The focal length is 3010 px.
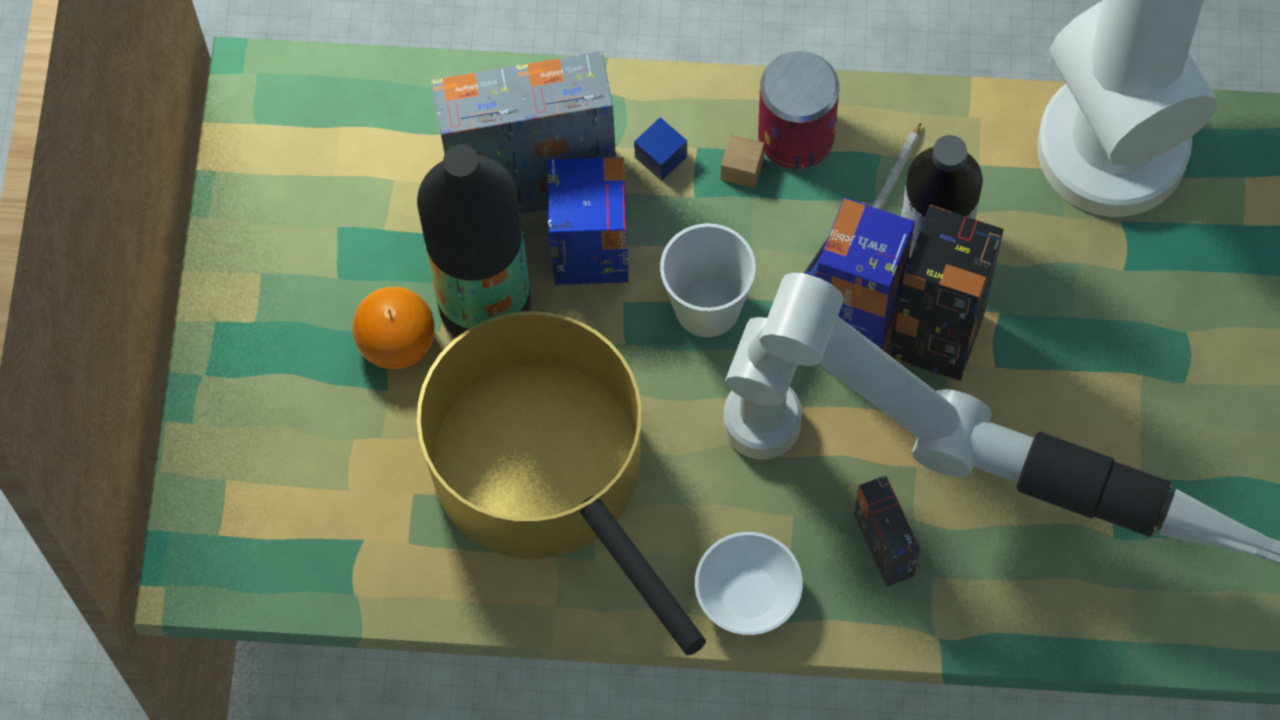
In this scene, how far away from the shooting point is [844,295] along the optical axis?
2.664 m

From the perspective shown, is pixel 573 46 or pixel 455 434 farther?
pixel 573 46

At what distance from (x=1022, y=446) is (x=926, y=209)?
23.9cm

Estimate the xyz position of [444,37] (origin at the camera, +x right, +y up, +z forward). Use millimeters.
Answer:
(-237, 391, 3652)

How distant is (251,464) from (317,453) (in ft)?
0.202

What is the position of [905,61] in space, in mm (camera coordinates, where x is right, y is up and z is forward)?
(320, 360, 3628)

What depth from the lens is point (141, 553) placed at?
282.2cm

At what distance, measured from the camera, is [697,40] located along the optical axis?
3.644 metres

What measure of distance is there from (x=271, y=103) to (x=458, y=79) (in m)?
0.289

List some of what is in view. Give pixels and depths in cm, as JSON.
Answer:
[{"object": "bowl", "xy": [748, 583], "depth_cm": 273.3}, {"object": "box", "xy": [588, 220], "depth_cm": 274.1}]

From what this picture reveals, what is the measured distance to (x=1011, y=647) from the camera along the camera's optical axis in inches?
106.69

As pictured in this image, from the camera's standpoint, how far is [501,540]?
2.708m

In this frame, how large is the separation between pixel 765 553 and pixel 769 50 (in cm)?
105.9

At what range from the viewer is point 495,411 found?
110.21 inches

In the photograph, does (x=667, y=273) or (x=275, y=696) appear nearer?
(x=667, y=273)

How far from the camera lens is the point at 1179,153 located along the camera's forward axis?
9.354 feet

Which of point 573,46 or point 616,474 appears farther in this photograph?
point 573,46

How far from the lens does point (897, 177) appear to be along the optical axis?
287.9cm
